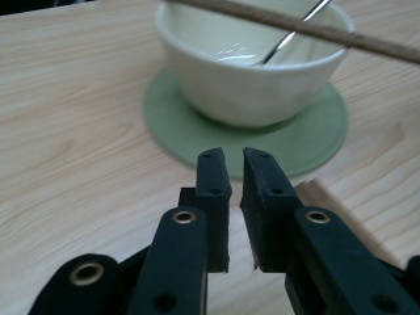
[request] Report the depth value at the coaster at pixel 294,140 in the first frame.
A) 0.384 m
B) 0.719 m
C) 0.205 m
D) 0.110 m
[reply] C
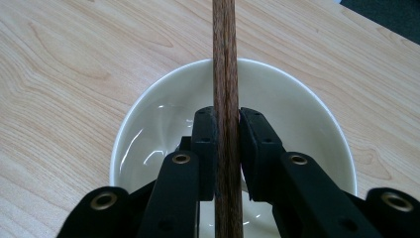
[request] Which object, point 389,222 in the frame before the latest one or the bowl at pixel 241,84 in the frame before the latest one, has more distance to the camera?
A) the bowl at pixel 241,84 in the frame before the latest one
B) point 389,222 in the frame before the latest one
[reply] B
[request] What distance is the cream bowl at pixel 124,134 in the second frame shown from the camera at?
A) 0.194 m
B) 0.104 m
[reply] B
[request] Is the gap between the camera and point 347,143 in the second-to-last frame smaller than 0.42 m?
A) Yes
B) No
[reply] A
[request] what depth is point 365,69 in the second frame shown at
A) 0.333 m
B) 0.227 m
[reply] B
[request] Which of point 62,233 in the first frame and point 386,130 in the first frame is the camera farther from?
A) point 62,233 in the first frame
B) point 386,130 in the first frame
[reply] B
